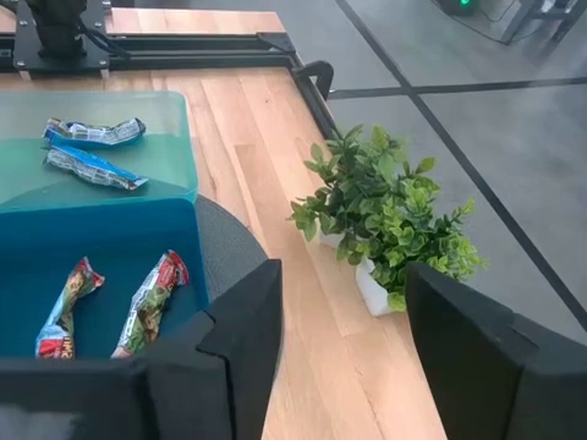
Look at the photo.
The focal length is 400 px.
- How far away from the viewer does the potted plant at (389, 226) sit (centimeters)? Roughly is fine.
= 39
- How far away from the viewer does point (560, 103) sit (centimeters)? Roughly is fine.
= 264
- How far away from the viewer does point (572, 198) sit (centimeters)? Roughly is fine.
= 206
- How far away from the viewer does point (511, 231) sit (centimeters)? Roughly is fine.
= 182
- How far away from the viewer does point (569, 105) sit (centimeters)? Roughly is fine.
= 265
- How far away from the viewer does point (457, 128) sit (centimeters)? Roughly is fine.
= 223
